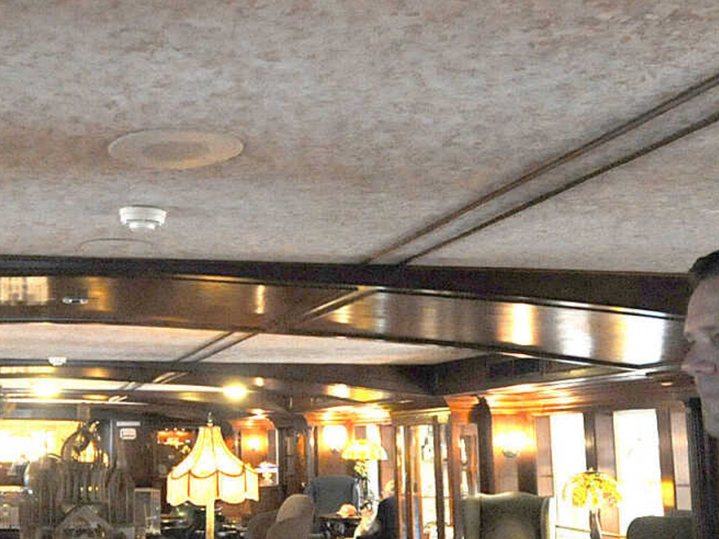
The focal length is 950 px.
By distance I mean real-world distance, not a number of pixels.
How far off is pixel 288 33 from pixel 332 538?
11.7m

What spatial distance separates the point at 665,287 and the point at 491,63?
2882 millimetres

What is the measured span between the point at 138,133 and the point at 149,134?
28 mm

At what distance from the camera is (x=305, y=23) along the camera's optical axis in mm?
1713

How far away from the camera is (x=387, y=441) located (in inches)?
474

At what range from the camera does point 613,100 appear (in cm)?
216

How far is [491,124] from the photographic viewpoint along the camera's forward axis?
231cm

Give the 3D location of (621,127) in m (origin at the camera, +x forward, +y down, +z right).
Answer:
(2.34, -0.32, 0.59)

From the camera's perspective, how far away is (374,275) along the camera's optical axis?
4.09 metres

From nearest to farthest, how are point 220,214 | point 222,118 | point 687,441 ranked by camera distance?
point 222,118, point 220,214, point 687,441

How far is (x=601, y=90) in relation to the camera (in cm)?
210

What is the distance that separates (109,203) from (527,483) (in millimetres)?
6749

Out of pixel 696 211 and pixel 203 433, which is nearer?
pixel 696 211

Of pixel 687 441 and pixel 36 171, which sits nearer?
pixel 36 171

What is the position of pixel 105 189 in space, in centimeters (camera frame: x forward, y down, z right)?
(283, -24, -77)

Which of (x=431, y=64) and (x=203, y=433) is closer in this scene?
(x=431, y=64)

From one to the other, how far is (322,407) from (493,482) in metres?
3.64

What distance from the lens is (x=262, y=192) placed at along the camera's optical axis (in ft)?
9.47

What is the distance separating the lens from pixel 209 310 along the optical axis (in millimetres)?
4751

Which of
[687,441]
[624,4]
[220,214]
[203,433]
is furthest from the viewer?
[687,441]

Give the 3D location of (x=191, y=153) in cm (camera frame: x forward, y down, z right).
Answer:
(244, -30, -44)

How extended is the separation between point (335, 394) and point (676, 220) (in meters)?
7.38

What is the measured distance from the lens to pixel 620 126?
92.2 inches
